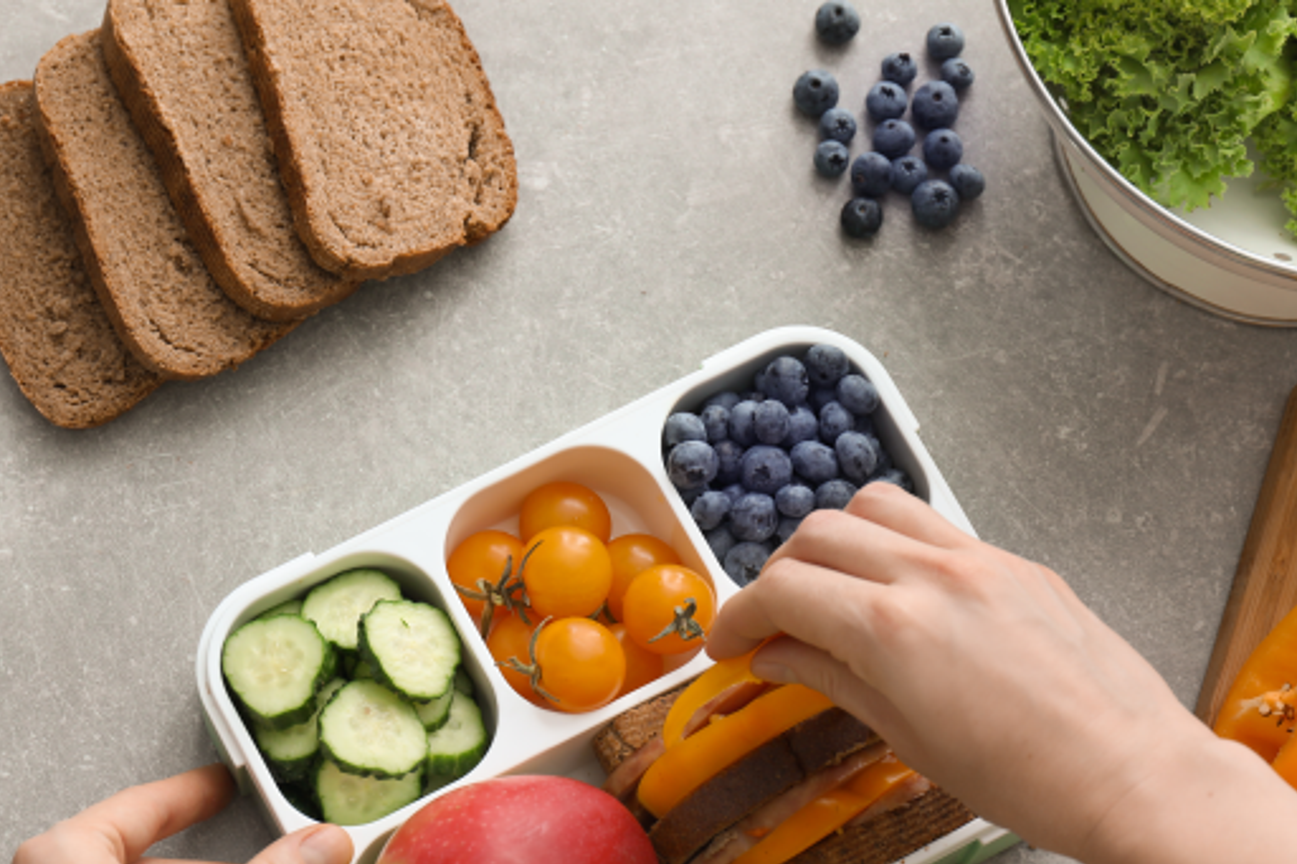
**Let me know the depth of the bread slice at column 135, row 226. Use centimeters.**
around 50.2 centimetres

**Check: the plastic food container at column 563, row 738 nearer than 80 centimetres to camera? Reply YES or NO.**
YES

**Tell me the distance from the camera to point column 675, row 518. Use centimeters.**
around 47.8 centimetres

**How far into the scene is point column 687, row 226, counting from the camera (centimeters)?**
around 53.1 centimetres

**Now find how far the plastic food container at column 563, row 738 is from the bread slice at column 135, row 226. Use centimeters.**
around 19.3 centimetres

**So how far away from us is point column 530, row 221 in this picture (centimeters)?**
around 52.9 centimetres

**What's the depth of point column 505, row 214 in this frame (centimeters)?**
around 51.6 centimetres

**I'm wondering how far point column 530, row 221 is from point column 505, row 214. Use centimeters.**
around 1.5 centimetres

